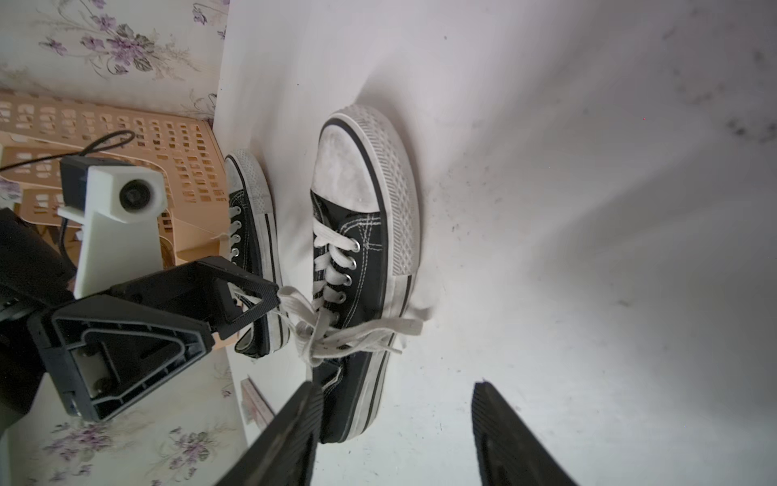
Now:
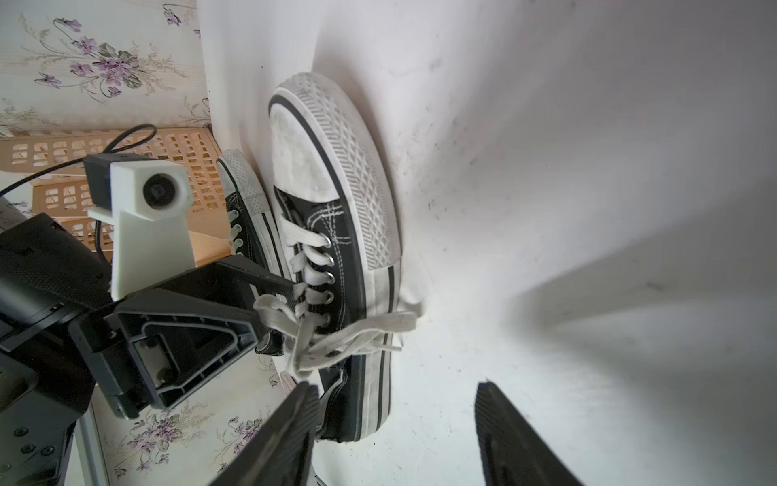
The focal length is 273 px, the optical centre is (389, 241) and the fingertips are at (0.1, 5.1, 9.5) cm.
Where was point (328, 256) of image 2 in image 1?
[352, 259]
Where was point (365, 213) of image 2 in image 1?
[399, 227]
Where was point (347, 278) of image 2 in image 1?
[367, 281]
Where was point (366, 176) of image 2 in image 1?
[404, 197]
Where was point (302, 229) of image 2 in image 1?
[335, 233]
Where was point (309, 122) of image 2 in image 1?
[365, 146]
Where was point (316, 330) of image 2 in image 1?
[330, 324]
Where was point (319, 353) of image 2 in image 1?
[332, 344]
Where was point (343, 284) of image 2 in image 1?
[361, 286]
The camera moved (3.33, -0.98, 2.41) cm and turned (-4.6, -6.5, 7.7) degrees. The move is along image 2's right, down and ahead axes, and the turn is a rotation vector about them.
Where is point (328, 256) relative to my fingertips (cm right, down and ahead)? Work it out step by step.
Match in image 1: (352, 259)
Lens distortion: small
With the camera's turn undone = (352, 259) rotated by (4.6, 6.5, -7.7) degrees = (384, 240)
Shift in x = 384 − 328 = 56 px
Pixels from centre = 384 − 389 = -5 px
Depth = (focal length × move right − pixels from centre × move ahead) / shift = (273 × 3.33 − (-5) × 2.41) / 56 = (909.09 − (-12.05)) / 56 = 921.14 / 56 = 16.4 cm
Right of the camera = (x − centre x) × depth / focal length = (328 − 389) × 16.4 / 273 = -3.7 cm
Down from the camera = (y − centre y) × depth / focal length = (256 − 241) × 16.4 / 273 = 0.9 cm
From the fingertips = (right, down, depth) − fingertips = (-3.7, 0.9, 16.4) − (0.1, 5.1, 9.5) = (-3.8, -4.2, 6.9) cm
Would closing now pinch that exact spot? no
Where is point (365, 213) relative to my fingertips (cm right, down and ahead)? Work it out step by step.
Match in image 1: (399, 227)
Lens distortion: small
With the camera's turn undone = (399, 227) rotated by (4.6, 6.5, -7.7) degrees = (427, 201)
Shift in x = 427 − 365 = 62 px
Pixels from centre = 427 − 389 = 38 px
Depth = (focal length × move right − pixels from centre × move ahead) / shift = (273 × 3.33 − 38 × 2.41) / 62 = (909.09 − 91.58) / 62 = 817.51 / 62 = 13.2 cm
Right of the camera = (x − centre x) × depth / focal length = (365 − 389) × 13.2 / 273 = -1.2 cm
Down from the camera = (y − centre y) × depth / focal length = (213 − 241) × 13.2 / 273 = -1.4 cm
From the fingertips = (right, down, depth) − fingertips = (-1.2, -1.4, 13.2) − (0.1, 5.1, 9.5) = (-1.3, -6.5, 3.7) cm
Would closing now pinch that exact spot? no
